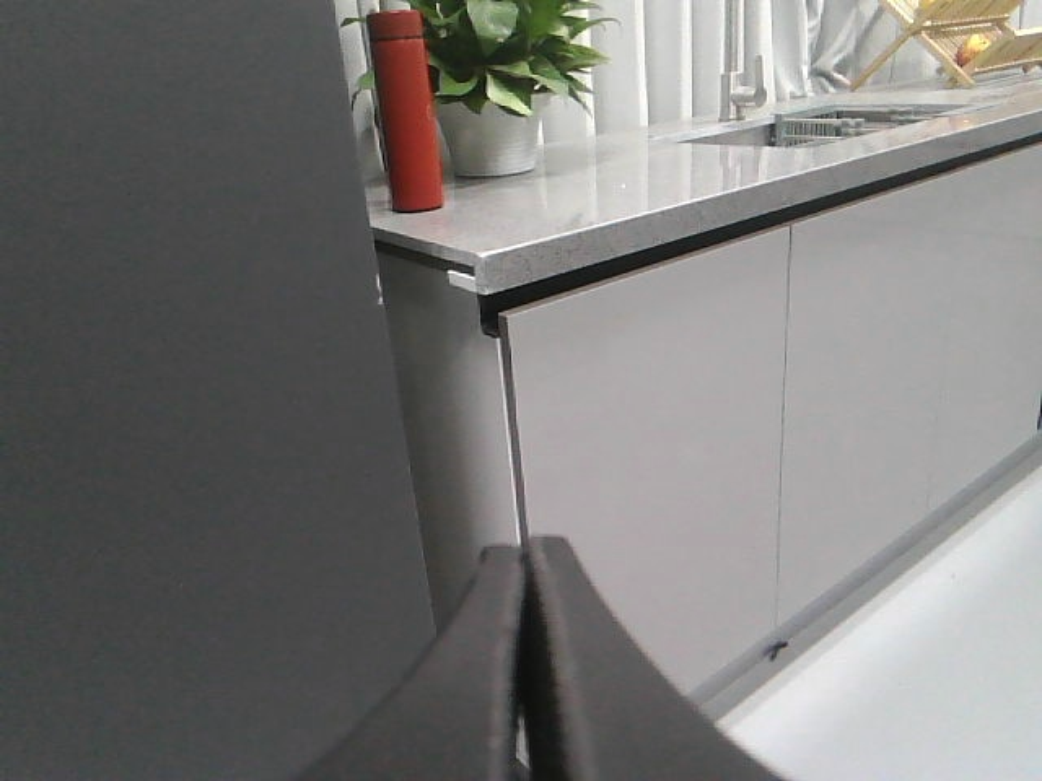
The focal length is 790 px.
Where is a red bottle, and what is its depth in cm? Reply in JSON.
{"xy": [404, 111], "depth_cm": 92.6}
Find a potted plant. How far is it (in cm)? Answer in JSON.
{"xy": [487, 74], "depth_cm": 104.0}
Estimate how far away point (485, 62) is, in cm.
104.4
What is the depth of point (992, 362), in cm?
157.1
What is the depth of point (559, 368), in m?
0.867
